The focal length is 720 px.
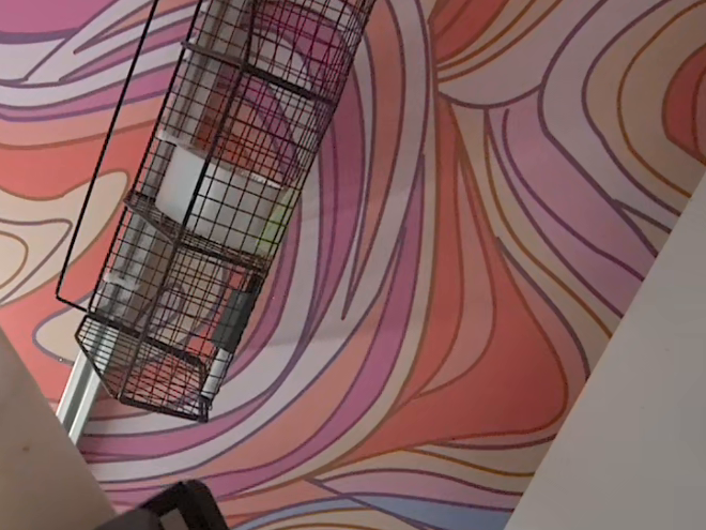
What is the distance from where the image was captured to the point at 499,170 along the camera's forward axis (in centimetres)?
67.6

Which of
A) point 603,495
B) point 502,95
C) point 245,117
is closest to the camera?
point 603,495

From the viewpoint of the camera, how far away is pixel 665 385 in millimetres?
543

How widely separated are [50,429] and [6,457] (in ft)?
0.042

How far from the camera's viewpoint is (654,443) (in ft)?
1.732

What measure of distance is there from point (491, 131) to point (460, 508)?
1.042 ft

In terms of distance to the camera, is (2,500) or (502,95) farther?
(502,95)

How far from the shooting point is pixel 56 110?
0.627 metres

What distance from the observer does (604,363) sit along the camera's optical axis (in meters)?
0.621

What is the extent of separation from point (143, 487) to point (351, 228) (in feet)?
1.027

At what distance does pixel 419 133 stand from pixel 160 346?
0.933ft

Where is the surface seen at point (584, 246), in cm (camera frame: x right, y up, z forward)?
(17.7, 1.2, 69.2)

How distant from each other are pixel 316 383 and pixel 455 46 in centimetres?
29.7

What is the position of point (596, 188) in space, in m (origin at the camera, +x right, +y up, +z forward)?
(0.183, 0.056, 0.685)

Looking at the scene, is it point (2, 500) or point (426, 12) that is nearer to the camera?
point (2, 500)

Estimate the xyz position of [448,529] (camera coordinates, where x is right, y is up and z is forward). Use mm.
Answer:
(79, -231, 720)

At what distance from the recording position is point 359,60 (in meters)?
0.652

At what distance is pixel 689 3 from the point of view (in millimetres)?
670

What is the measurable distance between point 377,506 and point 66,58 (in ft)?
1.605

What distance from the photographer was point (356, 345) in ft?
2.257

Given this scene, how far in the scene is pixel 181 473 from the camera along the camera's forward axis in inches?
27.26

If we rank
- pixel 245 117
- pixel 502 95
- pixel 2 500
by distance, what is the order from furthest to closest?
pixel 502 95 > pixel 245 117 > pixel 2 500

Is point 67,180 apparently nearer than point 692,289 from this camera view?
No
